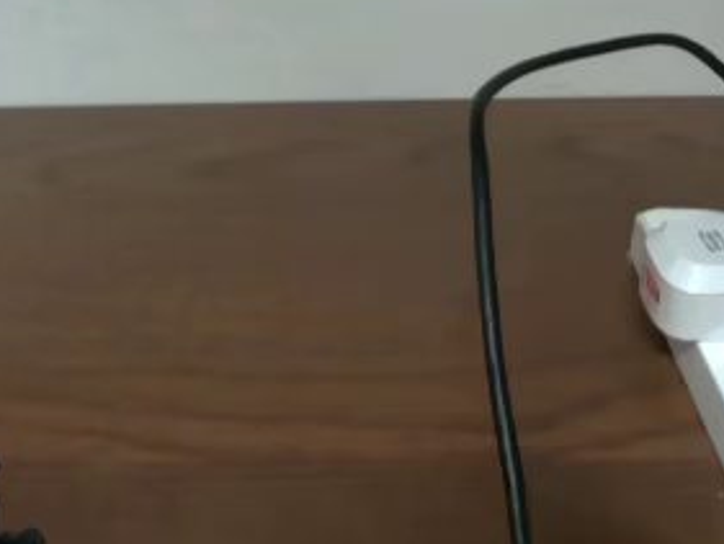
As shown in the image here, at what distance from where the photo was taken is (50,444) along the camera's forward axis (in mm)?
343

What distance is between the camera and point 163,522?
1.008ft

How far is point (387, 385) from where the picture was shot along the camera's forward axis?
1.174 ft

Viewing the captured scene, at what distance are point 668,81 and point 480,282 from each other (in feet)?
0.96

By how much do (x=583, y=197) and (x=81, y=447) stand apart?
0.30 metres

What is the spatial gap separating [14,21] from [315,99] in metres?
0.22

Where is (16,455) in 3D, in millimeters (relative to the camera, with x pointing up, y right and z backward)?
(-72, -136, -338)

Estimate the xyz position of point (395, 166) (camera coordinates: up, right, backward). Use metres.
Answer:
(0.066, 0.022, -0.520)

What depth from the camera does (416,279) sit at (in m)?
0.42

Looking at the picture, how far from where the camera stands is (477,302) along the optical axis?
1.318ft

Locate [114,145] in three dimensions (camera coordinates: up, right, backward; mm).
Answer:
(86, -167, -569)

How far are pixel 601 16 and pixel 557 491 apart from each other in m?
0.39

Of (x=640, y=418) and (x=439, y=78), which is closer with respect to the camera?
(x=640, y=418)

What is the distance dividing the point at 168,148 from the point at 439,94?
200 millimetres

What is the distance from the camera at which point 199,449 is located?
0.34 metres

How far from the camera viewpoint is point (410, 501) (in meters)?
0.31

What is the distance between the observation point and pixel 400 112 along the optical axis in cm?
58.9

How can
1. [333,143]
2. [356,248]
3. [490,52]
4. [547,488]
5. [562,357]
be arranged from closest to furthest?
[547,488] < [562,357] < [356,248] < [333,143] < [490,52]

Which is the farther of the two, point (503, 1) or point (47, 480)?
point (503, 1)

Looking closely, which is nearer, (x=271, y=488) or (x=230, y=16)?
(x=271, y=488)

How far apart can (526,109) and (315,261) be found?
228 mm

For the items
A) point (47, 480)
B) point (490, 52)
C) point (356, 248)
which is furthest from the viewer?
point (490, 52)

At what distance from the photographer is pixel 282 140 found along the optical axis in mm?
563
